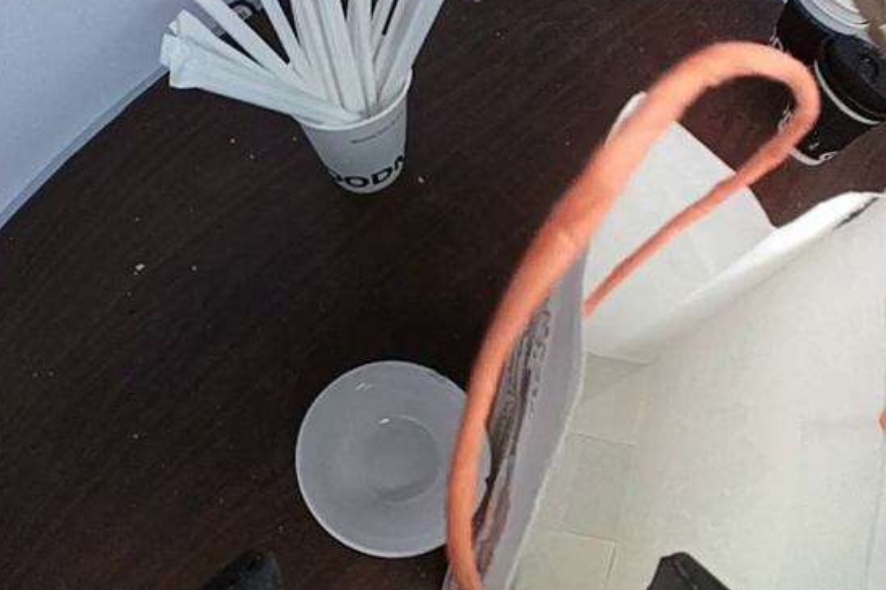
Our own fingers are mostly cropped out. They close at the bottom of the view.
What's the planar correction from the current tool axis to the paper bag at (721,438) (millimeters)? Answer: Right by 120 mm; down by 65 mm
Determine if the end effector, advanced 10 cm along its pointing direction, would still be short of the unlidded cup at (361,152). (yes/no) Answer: Yes
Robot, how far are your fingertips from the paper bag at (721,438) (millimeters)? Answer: 183 mm
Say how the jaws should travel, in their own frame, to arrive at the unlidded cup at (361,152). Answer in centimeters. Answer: Left by 7.2 cm; up by 3.4 cm; forward by 30.7 cm
